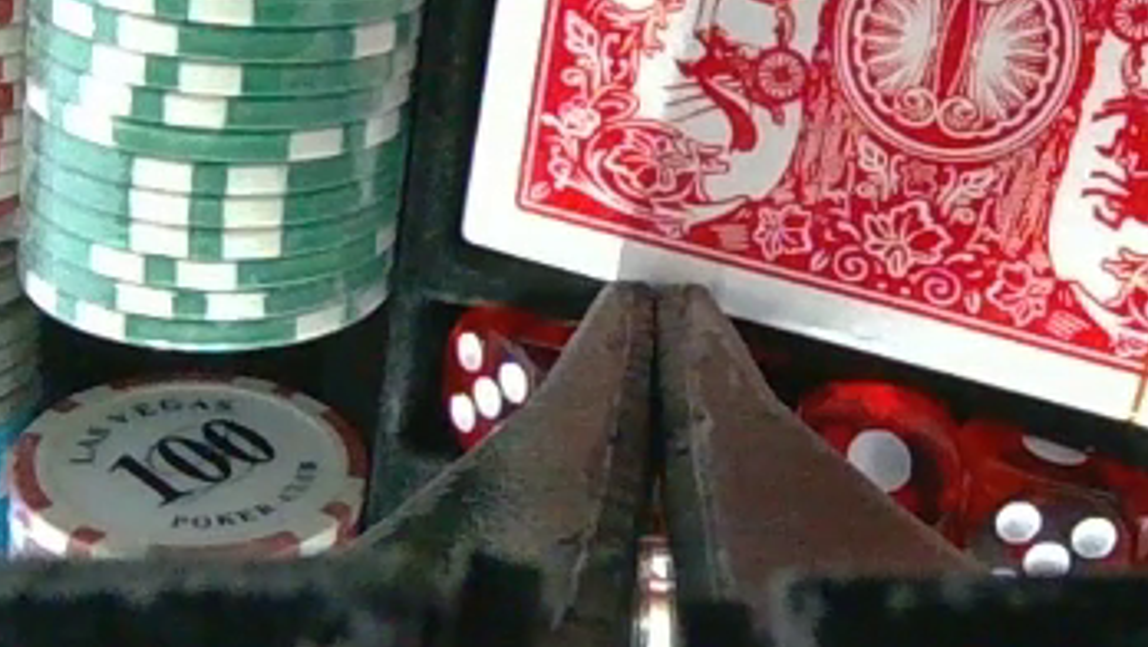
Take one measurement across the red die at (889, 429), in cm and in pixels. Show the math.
True span ≈ 1.6 cm
Edges: (839, 384), (957, 490)
Apparent span = √((957 - 839)² + (490 - 384)²) = 159 px
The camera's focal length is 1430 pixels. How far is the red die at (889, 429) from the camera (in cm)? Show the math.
Distance = focal length × true span / apparent span = 1430 × 1.6 / 159 = 14.4 cm
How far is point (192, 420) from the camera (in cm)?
17.0
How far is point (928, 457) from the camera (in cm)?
14.4
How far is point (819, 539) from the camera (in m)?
0.082
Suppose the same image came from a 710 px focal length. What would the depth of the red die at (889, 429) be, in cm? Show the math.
Distance = focal length × true span / apparent span = 710 × 1.6 / 159 = 7.1 cm
